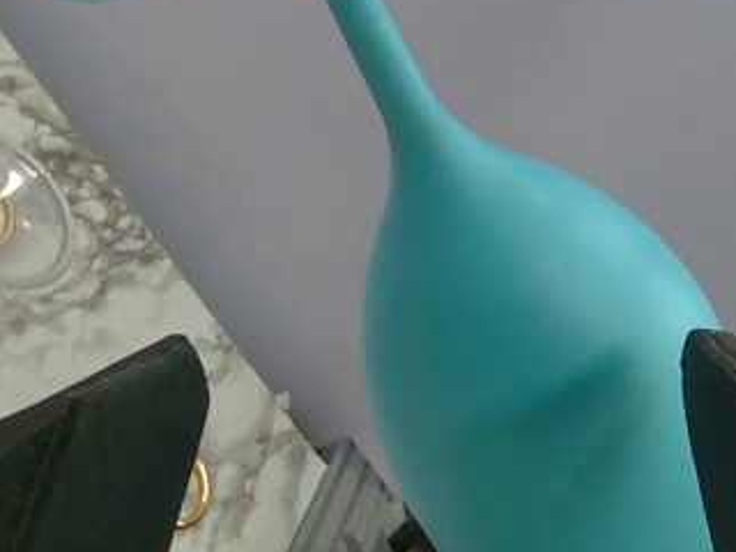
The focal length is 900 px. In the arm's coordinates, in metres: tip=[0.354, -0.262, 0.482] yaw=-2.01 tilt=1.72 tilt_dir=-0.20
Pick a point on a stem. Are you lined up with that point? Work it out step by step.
Stem: at (412, 111)
Spot straight below the gripper: left of the picture
Gap right in the picture ≈ -0.029 m, ignoring height (the point only appears right of the landing spot because of the viewpoint)
Gap up in the picture ≈ 0.022 m
Picture right, in the arm's axes = (cos(yaw), sin(yaw)) = (cos(-2.01), sin(-2.01)) = (-0.425, -0.905)
Picture up, in the arm's axes = (-sin(yaw), cos(yaw)) = (0.905, -0.425)
Move = gap right * picture right + gap up * picture up = -0.029 * (-0.425, -0.905) + 0.022 * (0.905, -0.425) = (0.032, 0.017) m
Target = tip + move = (0.354, -0.262) + (0.032, 0.017) = (0.386, -0.245) m
Distance to move = sqrt(0.032^2 + 0.017^2) = 0.036 m
Lined up (within 0.02 m)? 0.036 >= 0.02, so no
